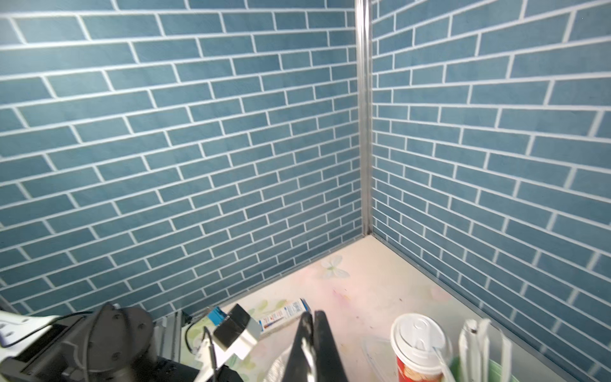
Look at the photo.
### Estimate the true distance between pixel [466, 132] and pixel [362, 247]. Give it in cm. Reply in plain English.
The segment joining pixel [466, 132] and pixel [362, 247] has a length of 48.6 cm.

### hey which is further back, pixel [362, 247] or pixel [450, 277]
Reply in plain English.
Comparing how far pixel [362, 247] and pixel [450, 277] are from the camera, the farther is pixel [362, 247].

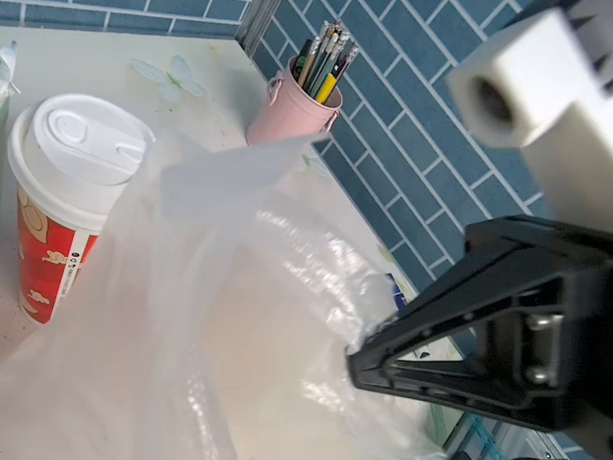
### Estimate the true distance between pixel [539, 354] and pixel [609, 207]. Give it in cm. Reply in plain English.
The segment joining pixel [539, 354] and pixel [609, 207] has a length of 5.2 cm.

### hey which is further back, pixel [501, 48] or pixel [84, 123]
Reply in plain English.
Comparing how far pixel [501, 48] and pixel [84, 123] are from the camera, the farther is pixel [84, 123].

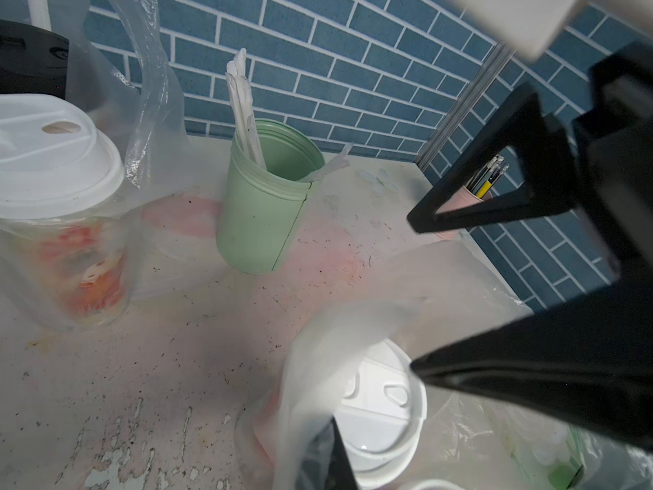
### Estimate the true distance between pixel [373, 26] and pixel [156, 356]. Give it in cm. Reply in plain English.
The segment joining pixel [373, 26] and pixel [156, 356] has a length of 61.9 cm.

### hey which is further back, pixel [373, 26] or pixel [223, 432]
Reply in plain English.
Comparing how far pixel [373, 26] and pixel [223, 432] are from the camera, the farther is pixel [373, 26].

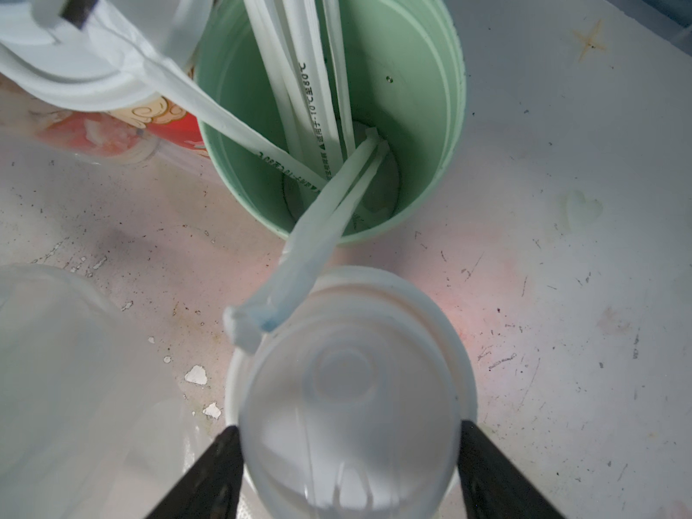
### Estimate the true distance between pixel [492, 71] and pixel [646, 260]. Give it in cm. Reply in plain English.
The segment joining pixel [492, 71] and pixel [646, 260] has a length of 21.8 cm.

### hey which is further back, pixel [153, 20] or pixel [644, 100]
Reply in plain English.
Comparing how far pixel [153, 20] and pixel [644, 100] are from the camera, the farther is pixel [644, 100].

